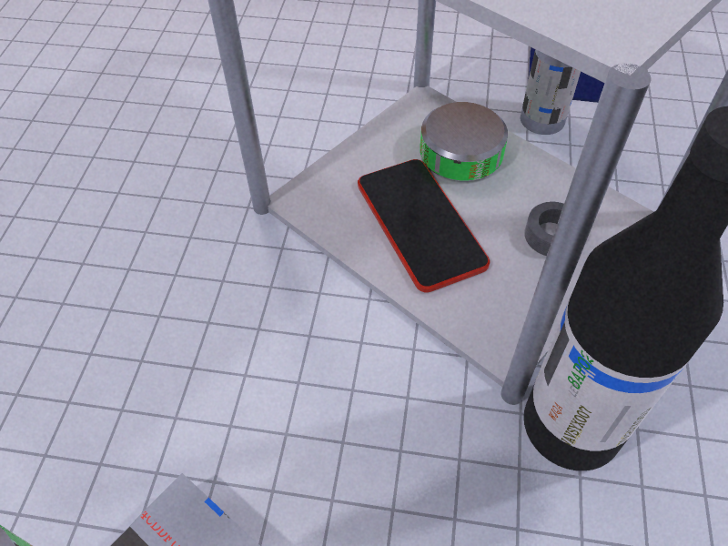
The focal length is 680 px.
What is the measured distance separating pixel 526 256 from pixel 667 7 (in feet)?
1.024

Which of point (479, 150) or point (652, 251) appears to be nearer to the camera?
point (652, 251)

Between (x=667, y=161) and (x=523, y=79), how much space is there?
0.608 ft

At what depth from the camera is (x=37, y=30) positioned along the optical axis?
33.15 inches

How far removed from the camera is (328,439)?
52.2 centimetres

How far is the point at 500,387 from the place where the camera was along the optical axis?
0.546 metres

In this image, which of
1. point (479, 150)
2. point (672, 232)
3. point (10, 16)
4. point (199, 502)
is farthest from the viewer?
point (10, 16)

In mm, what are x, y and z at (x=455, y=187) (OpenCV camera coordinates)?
(90, -84, 664)

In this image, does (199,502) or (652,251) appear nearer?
(652,251)

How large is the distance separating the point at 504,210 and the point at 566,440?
247 mm

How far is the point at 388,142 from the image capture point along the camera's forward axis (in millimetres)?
703

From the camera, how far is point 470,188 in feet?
2.175

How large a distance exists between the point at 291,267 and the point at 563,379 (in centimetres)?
28.0

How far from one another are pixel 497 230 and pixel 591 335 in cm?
26.1

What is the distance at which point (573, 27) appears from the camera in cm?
31.3

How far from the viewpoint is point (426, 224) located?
0.626 metres

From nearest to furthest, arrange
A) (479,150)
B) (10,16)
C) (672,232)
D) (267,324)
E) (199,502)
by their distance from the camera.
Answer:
(672,232), (199,502), (267,324), (479,150), (10,16)

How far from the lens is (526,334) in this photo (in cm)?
45.7

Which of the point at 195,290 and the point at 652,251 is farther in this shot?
the point at 195,290

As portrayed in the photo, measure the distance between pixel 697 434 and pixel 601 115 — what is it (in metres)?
0.327

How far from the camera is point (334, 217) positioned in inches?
25.34

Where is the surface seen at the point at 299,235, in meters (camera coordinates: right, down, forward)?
(-0.061, -0.036, 0.641)

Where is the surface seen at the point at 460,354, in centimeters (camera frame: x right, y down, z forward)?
(8.0, 6.8, 56.1)
